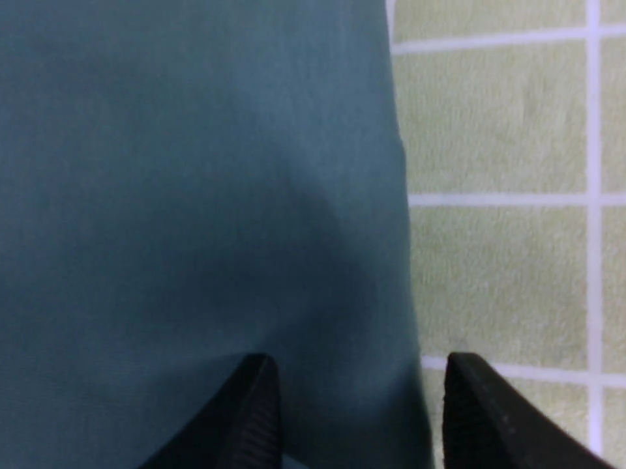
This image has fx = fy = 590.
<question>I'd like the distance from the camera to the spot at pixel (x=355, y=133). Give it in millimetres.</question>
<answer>Around 142 millimetres.</answer>
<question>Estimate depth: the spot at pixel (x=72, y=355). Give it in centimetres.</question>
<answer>15.2 centimetres or so.</answer>
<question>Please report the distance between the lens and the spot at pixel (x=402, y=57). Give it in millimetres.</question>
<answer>Depth: 150 millimetres.</answer>
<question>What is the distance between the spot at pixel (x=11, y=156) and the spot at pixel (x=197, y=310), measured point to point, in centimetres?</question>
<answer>Just about 6.2 centimetres.</answer>
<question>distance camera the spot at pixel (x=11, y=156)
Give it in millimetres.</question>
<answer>Looks like 155 millimetres.</answer>
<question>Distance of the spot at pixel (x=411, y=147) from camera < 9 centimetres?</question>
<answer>no</answer>
